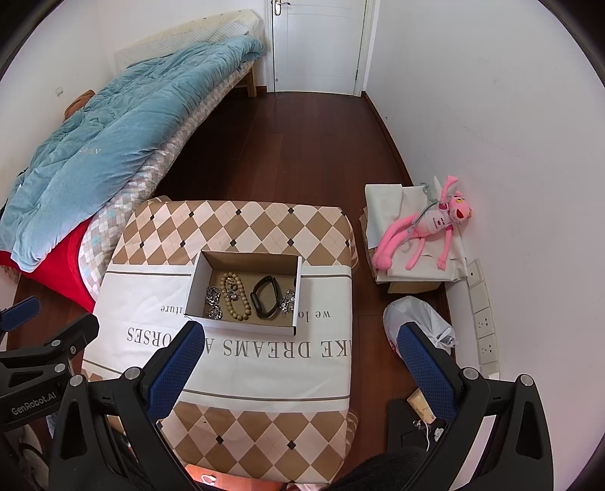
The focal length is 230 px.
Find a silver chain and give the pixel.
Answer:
(212, 301)

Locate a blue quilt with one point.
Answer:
(113, 124)

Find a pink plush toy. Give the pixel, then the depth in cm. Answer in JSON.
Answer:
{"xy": [423, 231], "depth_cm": 76.9}

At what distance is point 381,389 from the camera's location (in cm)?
70.8

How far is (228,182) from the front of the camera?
1.198 m

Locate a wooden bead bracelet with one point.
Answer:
(236,299)

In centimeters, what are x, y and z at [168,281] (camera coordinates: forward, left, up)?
(42.6, 27.2, -5.1)

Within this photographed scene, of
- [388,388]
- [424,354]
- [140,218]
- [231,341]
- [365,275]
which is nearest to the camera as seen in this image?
[424,354]

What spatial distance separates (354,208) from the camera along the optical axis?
1136mm

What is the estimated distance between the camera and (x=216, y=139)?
142.3 cm

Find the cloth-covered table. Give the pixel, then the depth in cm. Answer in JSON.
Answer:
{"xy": [159, 278], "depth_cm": 42.9}

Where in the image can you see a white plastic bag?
[420, 321]

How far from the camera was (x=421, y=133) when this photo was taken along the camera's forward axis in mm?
953

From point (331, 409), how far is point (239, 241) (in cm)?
37.1

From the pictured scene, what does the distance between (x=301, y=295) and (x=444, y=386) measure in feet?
1.197

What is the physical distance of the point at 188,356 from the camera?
89 mm

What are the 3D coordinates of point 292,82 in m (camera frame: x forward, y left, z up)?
(1.810, 0.081, 1.705)

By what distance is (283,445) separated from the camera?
287 millimetres

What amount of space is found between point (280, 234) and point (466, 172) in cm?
71.1

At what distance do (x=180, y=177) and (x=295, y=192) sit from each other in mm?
717

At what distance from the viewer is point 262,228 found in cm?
49.6

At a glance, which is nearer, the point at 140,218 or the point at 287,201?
the point at 140,218

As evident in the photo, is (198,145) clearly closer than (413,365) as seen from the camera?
No
